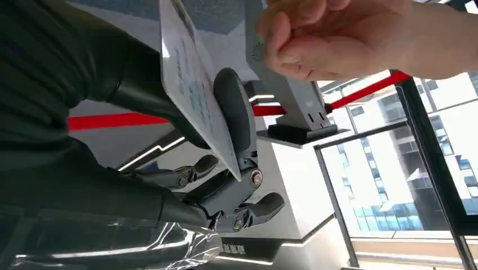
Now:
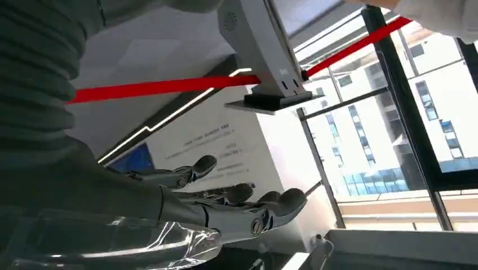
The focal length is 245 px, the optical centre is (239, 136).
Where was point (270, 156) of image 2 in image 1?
[282, 184]
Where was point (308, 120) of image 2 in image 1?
[322, 149]
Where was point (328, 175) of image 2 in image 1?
[342, 208]
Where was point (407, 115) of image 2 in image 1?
[426, 149]
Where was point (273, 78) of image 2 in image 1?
[299, 110]
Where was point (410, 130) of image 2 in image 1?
[430, 166]
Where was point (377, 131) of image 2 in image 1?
[391, 164]
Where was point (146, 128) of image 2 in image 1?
[158, 147]
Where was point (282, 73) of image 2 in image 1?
[308, 106]
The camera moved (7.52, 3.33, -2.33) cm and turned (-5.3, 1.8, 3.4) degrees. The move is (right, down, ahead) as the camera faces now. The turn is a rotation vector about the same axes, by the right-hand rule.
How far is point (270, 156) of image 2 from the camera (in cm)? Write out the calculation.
Same point in image 1: (282, 184)
Lens distortion: small
With the camera's turn undone = (282, 184) rotated by (5.3, -1.8, -3.4) degrees = (276, 158)
Shift in x = 276 - 270 = 6 px, too small to triangulate
Estimated depth ≈ 307.4 cm
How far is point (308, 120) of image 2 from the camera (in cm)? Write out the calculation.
Same point in image 1: (322, 149)
Lens distortion: small
With the camera's turn undone = (322, 149) rotated by (5.3, -1.8, -3.4) degrees = (313, 122)
Shift in x = 313 - 308 = 5 px, too small to triangulate
Estimated depth ≈ 389.5 cm
